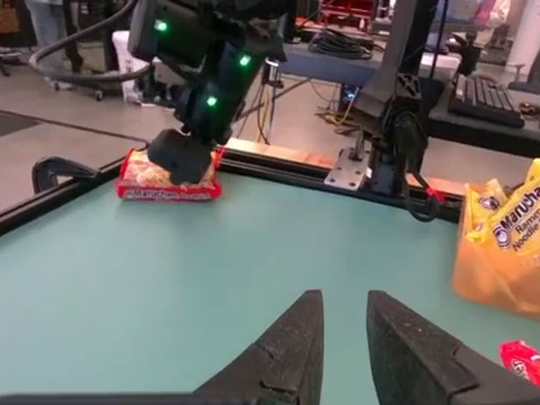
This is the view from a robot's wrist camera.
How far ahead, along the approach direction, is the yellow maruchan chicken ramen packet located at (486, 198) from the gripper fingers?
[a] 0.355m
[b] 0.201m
[a] 0.355m
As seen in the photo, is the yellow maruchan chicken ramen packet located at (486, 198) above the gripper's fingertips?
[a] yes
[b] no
[a] yes
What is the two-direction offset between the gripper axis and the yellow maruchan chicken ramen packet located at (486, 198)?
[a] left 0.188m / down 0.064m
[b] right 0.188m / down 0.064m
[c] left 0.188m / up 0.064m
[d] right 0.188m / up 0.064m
[b] right 0.188m / down 0.064m
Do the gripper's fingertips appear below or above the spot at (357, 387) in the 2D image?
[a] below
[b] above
[b] above
